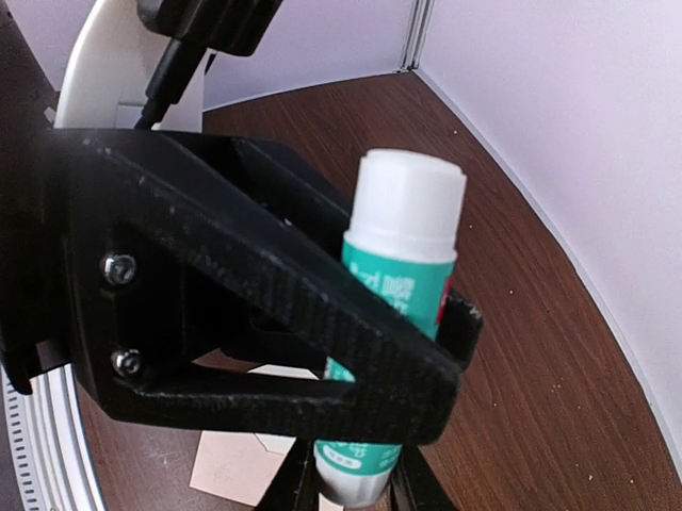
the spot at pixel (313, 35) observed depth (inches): 23.9
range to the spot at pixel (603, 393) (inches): 15.2
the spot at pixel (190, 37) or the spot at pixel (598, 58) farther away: spot at pixel (598, 58)
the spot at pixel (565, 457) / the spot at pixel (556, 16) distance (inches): 23.8
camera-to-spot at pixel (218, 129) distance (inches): 21.8
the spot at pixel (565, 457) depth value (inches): 13.5
